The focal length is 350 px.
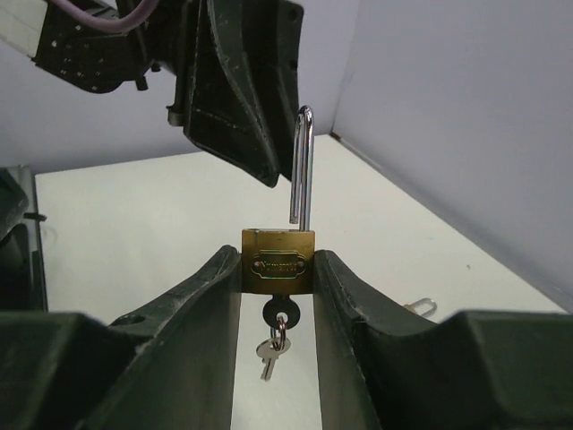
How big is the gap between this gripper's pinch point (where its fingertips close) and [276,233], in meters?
0.014

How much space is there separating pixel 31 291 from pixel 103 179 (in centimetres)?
28.0

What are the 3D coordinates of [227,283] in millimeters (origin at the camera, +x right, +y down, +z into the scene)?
(-17, 21, 106)

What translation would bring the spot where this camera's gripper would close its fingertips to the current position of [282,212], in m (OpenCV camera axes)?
(-0.001, -0.018, 0.519)

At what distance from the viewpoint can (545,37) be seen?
547 mm

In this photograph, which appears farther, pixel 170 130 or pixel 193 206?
pixel 170 130

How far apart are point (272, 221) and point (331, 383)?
0.545 m

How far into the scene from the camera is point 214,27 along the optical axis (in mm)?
200

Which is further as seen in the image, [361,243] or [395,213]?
[395,213]

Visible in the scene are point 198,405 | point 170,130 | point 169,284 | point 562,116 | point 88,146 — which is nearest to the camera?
point 198,405

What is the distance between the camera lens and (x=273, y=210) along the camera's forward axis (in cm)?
67.2

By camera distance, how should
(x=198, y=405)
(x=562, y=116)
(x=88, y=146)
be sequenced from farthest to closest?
(x=88, y=146) → (x=562, y=116) → (x=198, y=405)

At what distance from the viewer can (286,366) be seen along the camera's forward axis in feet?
1.387

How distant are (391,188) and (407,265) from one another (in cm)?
25.1

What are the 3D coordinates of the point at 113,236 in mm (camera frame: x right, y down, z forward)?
(-271, 39, 555)

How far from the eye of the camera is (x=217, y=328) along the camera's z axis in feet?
0.298

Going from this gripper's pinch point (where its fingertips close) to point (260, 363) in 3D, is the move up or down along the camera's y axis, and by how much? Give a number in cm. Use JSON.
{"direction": "down", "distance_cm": 16.3}

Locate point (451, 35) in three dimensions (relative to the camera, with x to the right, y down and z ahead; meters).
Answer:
(0.322, -0.340, 0.669)

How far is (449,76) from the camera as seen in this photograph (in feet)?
2.269

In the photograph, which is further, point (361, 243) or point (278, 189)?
point (278, 189)

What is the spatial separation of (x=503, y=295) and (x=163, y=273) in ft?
1.781

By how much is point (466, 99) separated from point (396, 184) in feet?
0.775

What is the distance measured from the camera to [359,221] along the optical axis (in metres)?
0.680

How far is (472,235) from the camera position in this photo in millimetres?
703

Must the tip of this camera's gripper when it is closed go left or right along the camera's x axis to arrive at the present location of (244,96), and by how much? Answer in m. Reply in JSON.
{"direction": "left", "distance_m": 0.020}

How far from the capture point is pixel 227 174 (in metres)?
0.752

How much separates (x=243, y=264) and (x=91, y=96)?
0.670 meters
